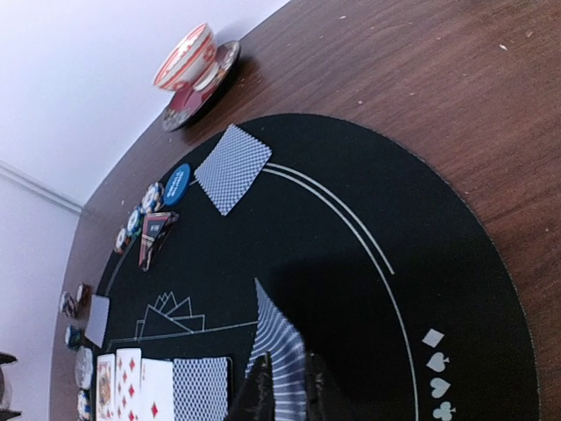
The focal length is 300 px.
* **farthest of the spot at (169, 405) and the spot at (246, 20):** The spot at (246, 20).
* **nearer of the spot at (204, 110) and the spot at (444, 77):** The spot at (444, 77).
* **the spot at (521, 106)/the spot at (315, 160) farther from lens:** The spot at (315, 160).
